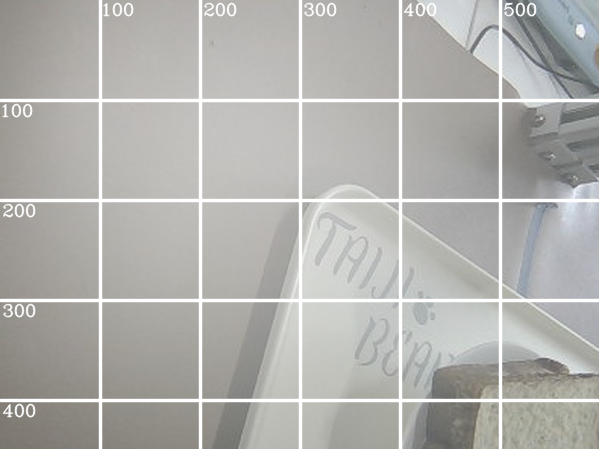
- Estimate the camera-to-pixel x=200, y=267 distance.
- I'd estimate 12.4 inches.
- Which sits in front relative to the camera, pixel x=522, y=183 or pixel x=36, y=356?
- I'd say pixel x=36, y=356.
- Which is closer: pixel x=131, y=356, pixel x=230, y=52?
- Pixel x=131, y=356, by the look of it.
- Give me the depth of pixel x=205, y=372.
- I'd say 12.3 inches.
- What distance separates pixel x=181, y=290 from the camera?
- It's 12.1 inches away.
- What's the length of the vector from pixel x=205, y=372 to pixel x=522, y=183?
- About 11.2 inches.
